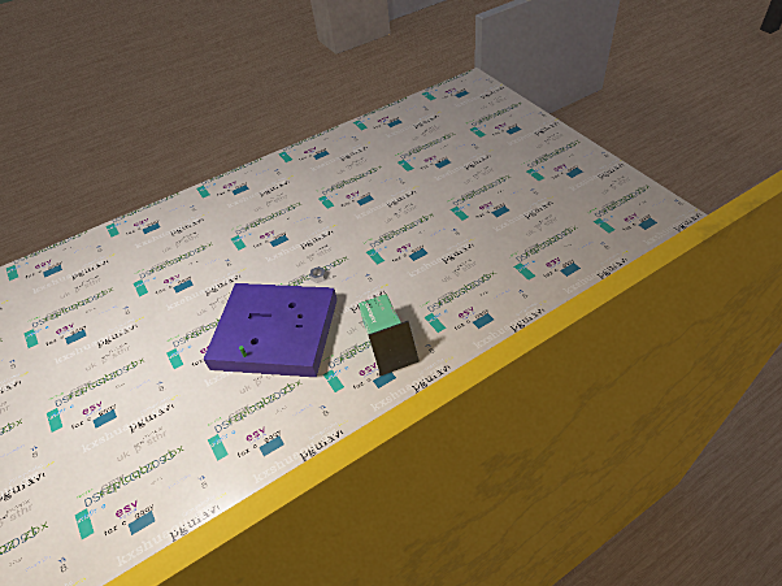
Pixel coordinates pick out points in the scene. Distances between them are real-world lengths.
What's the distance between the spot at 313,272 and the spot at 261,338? ~6.8 in
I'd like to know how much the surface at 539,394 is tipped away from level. ~90 deg
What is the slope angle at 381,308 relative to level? ~0 deg
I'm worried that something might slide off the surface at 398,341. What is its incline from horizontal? ~62 deg
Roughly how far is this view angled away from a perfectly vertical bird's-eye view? ~41 deg
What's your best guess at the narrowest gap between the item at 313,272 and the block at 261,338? ~1.4 in
